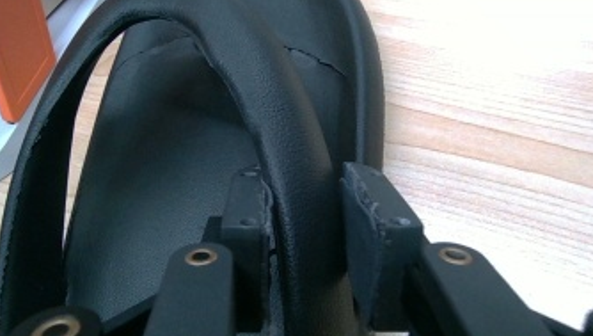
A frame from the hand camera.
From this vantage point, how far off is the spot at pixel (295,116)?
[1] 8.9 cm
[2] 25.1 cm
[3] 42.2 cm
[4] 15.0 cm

[1] 8.9 cm

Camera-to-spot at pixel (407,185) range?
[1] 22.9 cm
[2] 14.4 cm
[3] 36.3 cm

[2] 14.4 cm

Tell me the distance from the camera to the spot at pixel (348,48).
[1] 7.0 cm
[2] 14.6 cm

[2] 14.6 cm

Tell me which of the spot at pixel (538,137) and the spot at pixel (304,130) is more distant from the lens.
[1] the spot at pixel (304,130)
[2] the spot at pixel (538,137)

[2] the spot at pixel (538,137)

